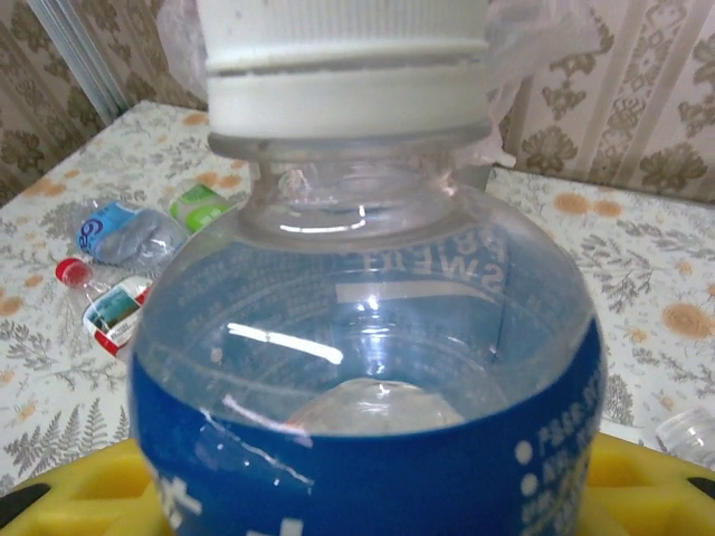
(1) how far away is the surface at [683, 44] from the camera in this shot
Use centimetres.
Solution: Estimated at 42.6 centimetres.
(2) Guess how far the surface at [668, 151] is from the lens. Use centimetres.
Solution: Looks like 50.6 centimetres.
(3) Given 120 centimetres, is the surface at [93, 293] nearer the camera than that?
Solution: Yes.
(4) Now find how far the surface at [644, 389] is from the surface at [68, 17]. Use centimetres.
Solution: My estimate is 95.2 centimetres.
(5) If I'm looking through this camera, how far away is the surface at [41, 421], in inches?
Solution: Maybe 16.7 inches.
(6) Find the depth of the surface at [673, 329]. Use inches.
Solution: Estimated at 16.3 inches.
